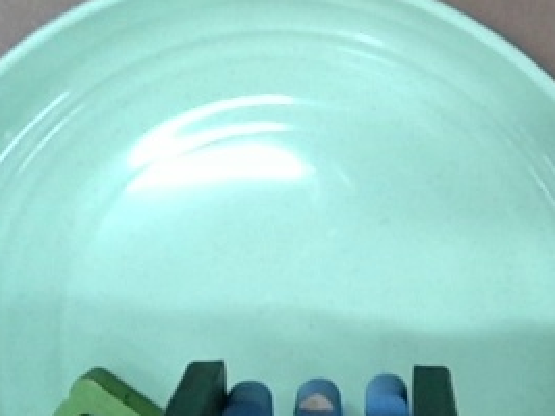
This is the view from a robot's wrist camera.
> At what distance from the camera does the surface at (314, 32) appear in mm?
In this image, the depth of the surface at (314, 32) is roughly 201mm.
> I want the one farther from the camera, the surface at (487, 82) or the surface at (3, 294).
Of the surface at (487, 82) and the surface at (3, 294), the one with the larger depth is the surface at (3, 294).
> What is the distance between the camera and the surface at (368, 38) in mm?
Relative to the camera, the surface at (368, 38) sits at a depth of 197mm.
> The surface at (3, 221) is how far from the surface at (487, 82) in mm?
Between the surface at (487, 82) and the surface at (3, 221), the distance is 130mm.
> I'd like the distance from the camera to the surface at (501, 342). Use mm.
Relative to the camera, the surface at (501, 342) sits at a depth of 208mm.
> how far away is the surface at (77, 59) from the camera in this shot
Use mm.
The surface at (77, 59) sits 205mm from the camera.
